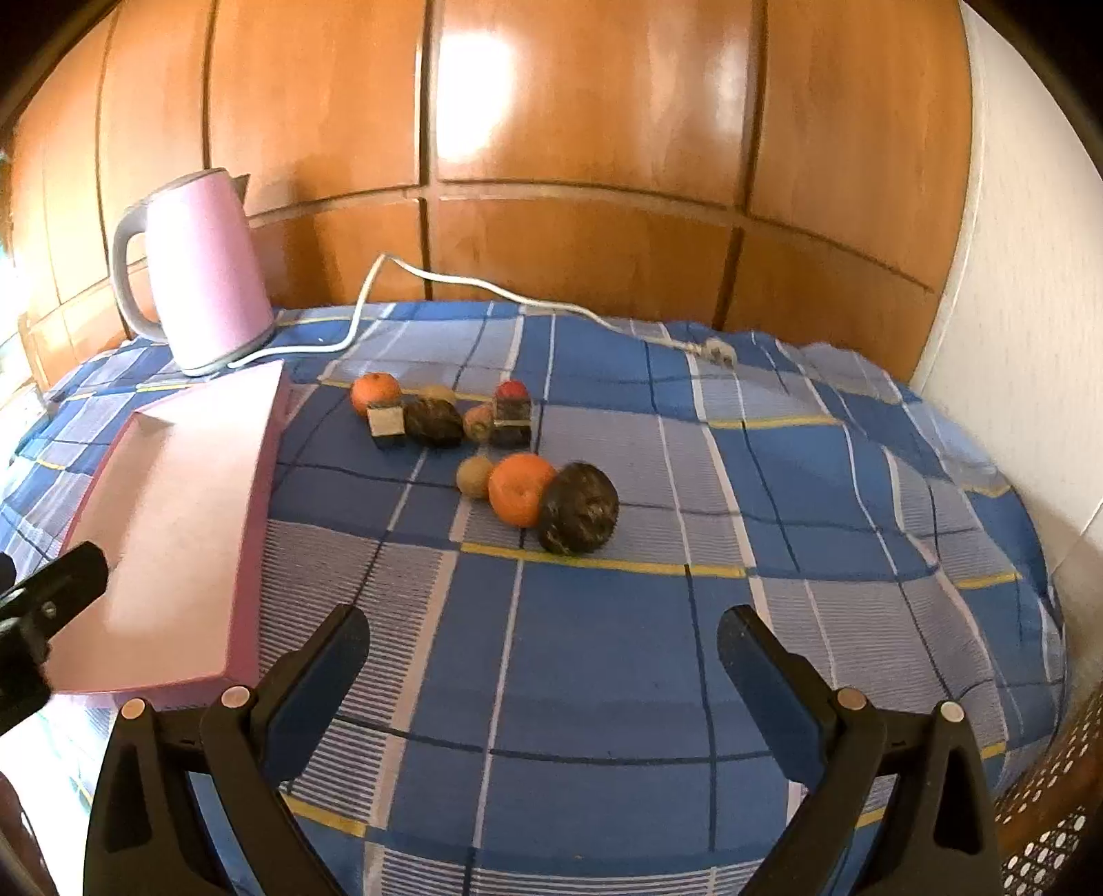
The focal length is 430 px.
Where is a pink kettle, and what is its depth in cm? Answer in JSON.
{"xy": [208, 277], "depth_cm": 31.8}
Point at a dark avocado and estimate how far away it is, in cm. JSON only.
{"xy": [577, 508], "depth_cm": 20.9}
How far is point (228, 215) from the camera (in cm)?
30.4
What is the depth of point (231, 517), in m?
0.220
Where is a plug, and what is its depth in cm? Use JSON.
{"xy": [718, 353], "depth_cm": 40.2}
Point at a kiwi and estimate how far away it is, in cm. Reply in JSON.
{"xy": [473, 477], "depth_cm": 24.7}
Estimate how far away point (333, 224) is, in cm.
44.7
